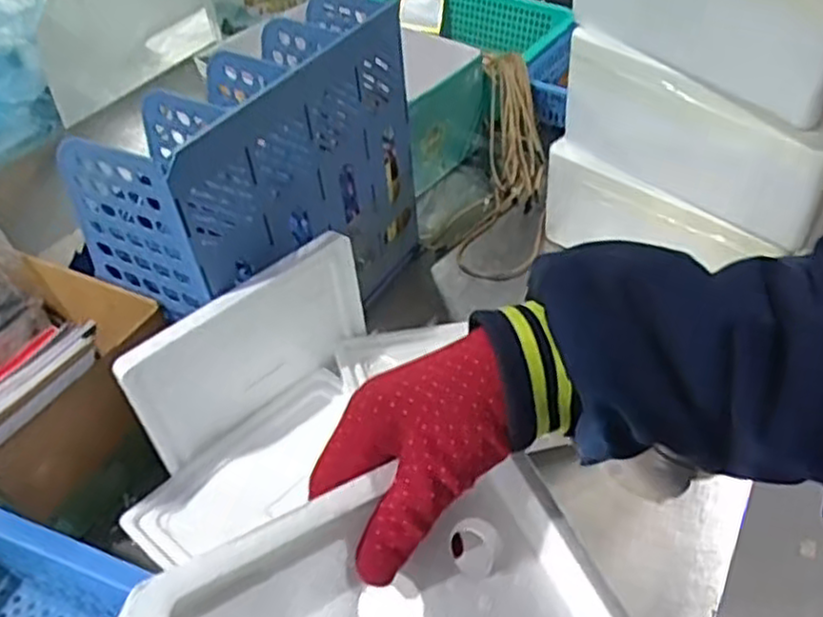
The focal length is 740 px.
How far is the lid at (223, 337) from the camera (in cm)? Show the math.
Edge pixels: (136, 416), (358, 280)
Physical span ≈ 23.6 cm
Span in pixels = √((358 - 136)² + (416 - 280)²) = 260 px
Depth = focal length · physical span / span in pixels = 740 · 23.6 / 260 = 67.2 cm
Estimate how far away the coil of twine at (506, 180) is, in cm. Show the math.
Edge pixels: (524, 61), (461, 271)
Physical span ≈ 30.2 cm
Span in pixels = √((524 - 461)² + (271 - 61)²) = 219 px
Depth = focal length · physical span / span in pixels = 740 · 30.2 / 219 = 102.0 cm
